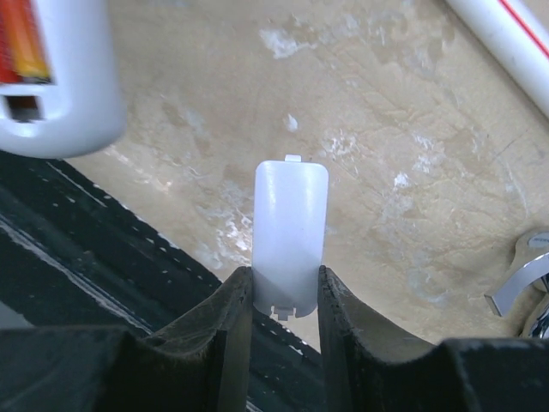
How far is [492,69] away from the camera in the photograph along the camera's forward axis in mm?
215

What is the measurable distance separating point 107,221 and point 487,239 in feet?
0.811

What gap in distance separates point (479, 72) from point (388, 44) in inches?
2.26

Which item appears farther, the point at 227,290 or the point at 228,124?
the point at 228,124

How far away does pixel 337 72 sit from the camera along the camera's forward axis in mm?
222

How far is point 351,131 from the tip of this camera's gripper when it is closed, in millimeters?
116

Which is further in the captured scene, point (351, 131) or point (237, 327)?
point (351, 131)

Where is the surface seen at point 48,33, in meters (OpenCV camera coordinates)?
(-0.059, -0.045, 0.100)

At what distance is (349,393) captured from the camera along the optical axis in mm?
65

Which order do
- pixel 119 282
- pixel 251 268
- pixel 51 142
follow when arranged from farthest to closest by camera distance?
pixel 119 282 > pixel 251 268 > pixel 51 142

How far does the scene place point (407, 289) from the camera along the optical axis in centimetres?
23.9

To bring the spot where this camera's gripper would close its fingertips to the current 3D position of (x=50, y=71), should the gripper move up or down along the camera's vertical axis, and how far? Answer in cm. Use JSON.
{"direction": "up", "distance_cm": 6.5}

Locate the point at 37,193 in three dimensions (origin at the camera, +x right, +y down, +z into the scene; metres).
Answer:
(-0.156, -0.008, 0.251)

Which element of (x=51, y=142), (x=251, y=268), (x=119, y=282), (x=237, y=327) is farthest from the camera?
(x=119, y=282)

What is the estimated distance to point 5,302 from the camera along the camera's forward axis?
0.262 metres

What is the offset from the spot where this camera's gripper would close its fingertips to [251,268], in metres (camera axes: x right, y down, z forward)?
(-0.014, -0.004, 0.000)

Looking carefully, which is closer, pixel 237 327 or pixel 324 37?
pixel 237 327

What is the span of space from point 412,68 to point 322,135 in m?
0.066

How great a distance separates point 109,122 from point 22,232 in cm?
18.7

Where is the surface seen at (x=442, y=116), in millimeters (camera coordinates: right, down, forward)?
(102, -54, 221)

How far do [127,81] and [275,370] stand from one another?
212mm

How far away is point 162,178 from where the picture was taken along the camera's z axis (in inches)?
9.48

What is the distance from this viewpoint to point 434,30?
214 mm

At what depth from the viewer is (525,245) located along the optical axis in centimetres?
21.7

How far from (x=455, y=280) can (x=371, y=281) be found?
0.055 m

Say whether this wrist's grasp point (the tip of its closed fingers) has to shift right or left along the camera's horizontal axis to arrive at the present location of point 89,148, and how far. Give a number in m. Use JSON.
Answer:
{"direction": "left", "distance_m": 0.062}

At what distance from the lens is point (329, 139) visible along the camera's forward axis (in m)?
0.229
